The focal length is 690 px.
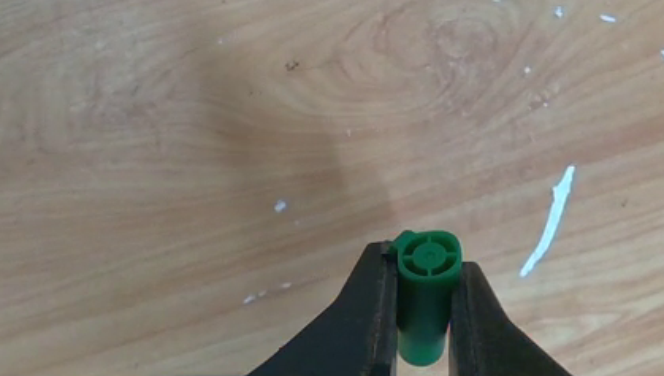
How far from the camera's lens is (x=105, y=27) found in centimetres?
15.4

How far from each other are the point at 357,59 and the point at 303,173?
0.031 meters

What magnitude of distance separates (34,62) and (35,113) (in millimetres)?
11

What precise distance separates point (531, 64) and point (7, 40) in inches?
4.65

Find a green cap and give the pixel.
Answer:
(425, 311)

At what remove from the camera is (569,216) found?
183 millimetres

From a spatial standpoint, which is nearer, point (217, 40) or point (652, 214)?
point (217, 40)

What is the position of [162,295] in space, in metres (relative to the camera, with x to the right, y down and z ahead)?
(-0.041, 0.026, 0.175)

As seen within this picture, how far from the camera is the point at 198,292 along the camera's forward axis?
176mm

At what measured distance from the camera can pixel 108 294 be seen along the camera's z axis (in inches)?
6.81

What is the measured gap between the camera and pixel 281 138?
166 millimetres

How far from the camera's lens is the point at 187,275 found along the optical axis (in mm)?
174

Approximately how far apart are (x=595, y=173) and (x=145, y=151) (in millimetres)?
115

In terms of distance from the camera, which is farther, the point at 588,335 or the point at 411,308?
the point at 588,335

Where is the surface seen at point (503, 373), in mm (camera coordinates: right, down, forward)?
(21, 22, 81)

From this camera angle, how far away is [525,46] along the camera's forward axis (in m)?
0.166

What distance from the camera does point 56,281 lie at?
0.171m

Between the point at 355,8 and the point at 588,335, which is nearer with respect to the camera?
the point at 355,8
